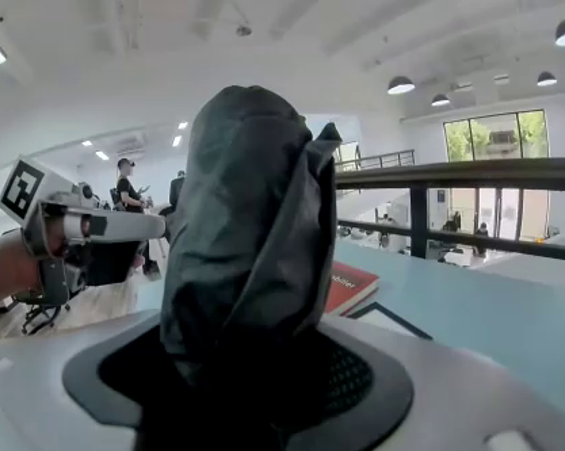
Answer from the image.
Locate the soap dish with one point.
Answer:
No soap dish in view, so I can't say.
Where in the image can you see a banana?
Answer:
This photo doesn't show any banana.
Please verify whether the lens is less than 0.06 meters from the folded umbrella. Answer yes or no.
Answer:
No.
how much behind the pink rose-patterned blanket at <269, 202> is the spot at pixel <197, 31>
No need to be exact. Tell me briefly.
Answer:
I can't find the pink rose-patterned blanket in this picture.
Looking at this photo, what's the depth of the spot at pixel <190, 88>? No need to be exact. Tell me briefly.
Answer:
It's roughly 2.5 meters from the lens.
